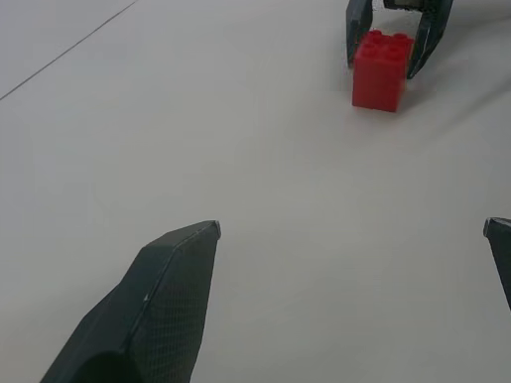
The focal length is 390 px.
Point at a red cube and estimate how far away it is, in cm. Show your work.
Position in the image: (380, 68)
Endpoints: (374, 110), (385, 35)
Size in pixels = √((385 − 374)² + (110 − 35)²) = 76 px
Physical size ≈ 4.8 cm
Distance from the camera = focal length × physical size / size in pixels = 390 × 4.8 / 76 = 24.6 cm
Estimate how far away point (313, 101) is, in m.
0.260
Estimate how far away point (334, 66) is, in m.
0.282
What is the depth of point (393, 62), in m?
0.233
